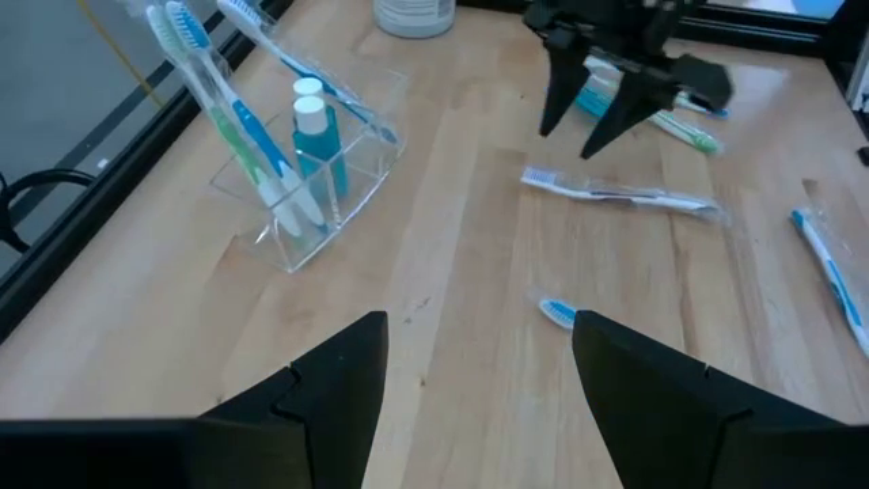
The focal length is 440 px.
[request] If you kept only the pixel columns with index below width / 2, would the holder at [300, 209] still be visible?
1: yes
2: no
[reply] 1
[request] If you counted objects on each side of the photo's vertical midline, which side's count, right or left, would include the holder at [300, 209]?
1: left
2: right
[reply] 1
